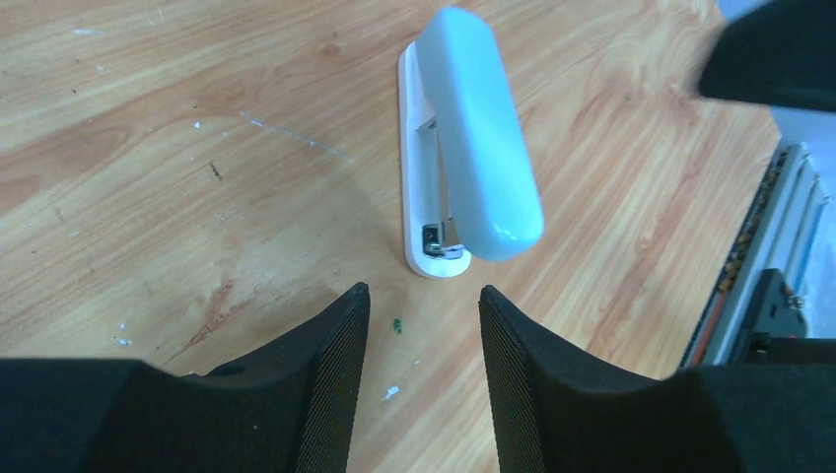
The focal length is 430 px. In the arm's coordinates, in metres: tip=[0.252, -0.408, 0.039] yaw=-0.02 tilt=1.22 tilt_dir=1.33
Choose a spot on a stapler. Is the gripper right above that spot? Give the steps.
Stapler: pixel (471, 197)
Where the gripper would land: (389, 302)
Gap right in the image ≈ 0.004 m
Gap up in the image ≈ 0.030 m
Image right, in the arm's axes = (cos(yaw), sin(yaw)) = (cos(-0.02), sin(-0.02)) = (1.000, -0.020)
Image up, in the arm's axes = (-sin(yaw), cos(yaw)) = (0.020, 1.000)
Move = gap right × image right + gap up × image up = 0.004 × (1.000, -0.020) + 0.030 × (0.020, 1.000) = (0.005, 0.030) m
Target = tip + move = (0.252, -0.408) + (0.005, 0.030) = (0.257, -0.378) m
Length of the move = √(0.005² + 0.030²) = 0.030 m
Lined up (within 0.02 m)? 0.030 ≥ 0.02, so no
